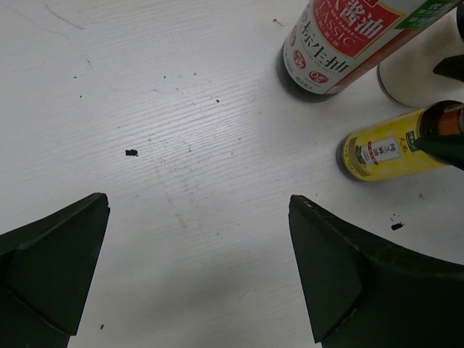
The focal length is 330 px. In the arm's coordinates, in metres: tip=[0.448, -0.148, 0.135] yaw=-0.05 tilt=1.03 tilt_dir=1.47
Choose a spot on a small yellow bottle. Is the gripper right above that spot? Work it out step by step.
Small yellow bottle: pixel (378, 153)
Going straight down, the gripper lands at: (190, 206)
Offset right in the picture ~ 0.126 m
Offset up in the picture ~ 0.035 m
Picture right, in the arm's axes = (cos(yaw), sin(yaw)) = (cos(-0.05), sin(-0.05)) = (0.999, -0.050)
Picture up, in the arm's axes = (-sin(yaw), cos(yaw)) = (0.050, 0.999)
Move = offset right * picture right + offset up * picture up = 0.126 * (0.999, -0.050) + 0.035 * (0.050, 0.999) = (0.128, 0.029) m
Goal = tip + move = (0.448, -0.148) + (0.128, 0.029) = (0.576, -0.119) m
Length of the move = sqrt(0.128**2 + 0.029**2) = 0.131 m
Lined up (within 0.02 m)? 0.131 >= 0.02, so no
